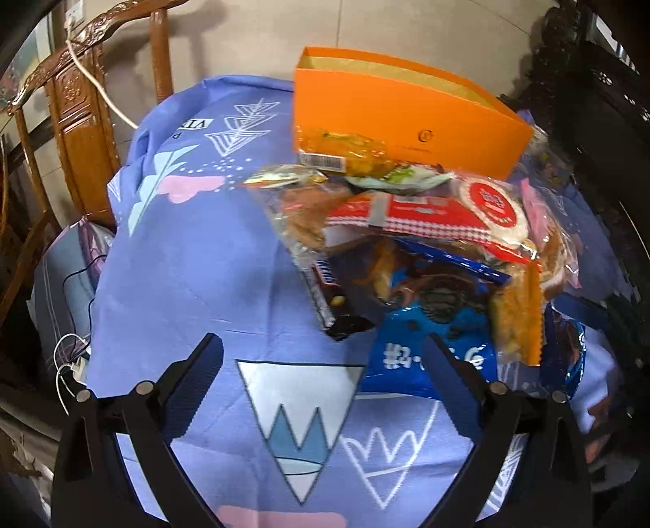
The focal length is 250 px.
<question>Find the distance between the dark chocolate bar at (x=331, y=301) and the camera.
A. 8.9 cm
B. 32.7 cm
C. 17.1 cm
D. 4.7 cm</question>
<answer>C. 17.1 cm</answer>
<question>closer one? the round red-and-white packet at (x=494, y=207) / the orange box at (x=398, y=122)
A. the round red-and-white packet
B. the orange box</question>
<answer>A. the round red-and-white packet</answer>
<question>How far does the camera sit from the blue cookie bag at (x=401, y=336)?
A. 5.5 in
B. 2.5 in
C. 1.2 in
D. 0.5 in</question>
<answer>A. 5.5 in</answer>
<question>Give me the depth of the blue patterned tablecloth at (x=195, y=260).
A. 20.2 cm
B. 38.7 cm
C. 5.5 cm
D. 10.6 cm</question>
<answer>A. 20.2 cm</answer>
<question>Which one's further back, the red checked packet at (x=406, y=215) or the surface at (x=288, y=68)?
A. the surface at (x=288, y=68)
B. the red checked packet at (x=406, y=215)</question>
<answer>A. the surface at (x=288, y=68)</answer>
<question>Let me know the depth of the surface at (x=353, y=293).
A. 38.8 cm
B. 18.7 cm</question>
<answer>B. 18.7 cm</answer>
